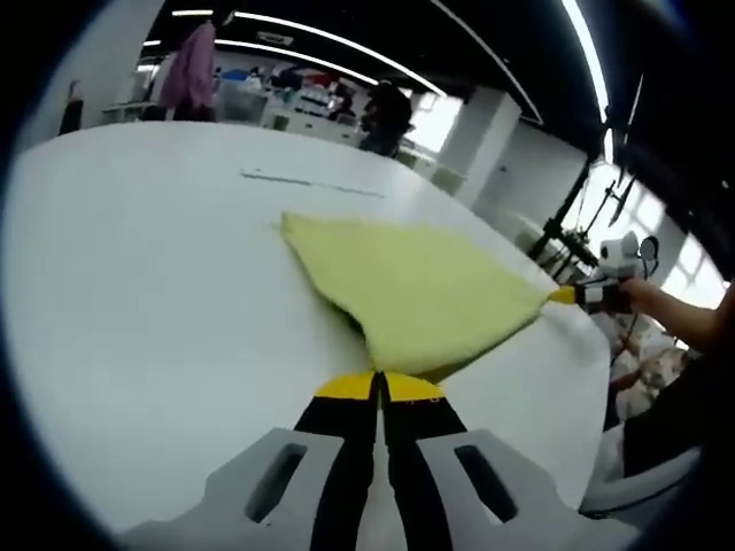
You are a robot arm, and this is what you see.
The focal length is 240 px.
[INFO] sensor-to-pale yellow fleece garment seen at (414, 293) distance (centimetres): 23.1
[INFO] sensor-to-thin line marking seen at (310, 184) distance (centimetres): 38.8
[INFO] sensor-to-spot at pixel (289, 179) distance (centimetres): 36.8
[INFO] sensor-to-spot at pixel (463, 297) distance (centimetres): 26.3
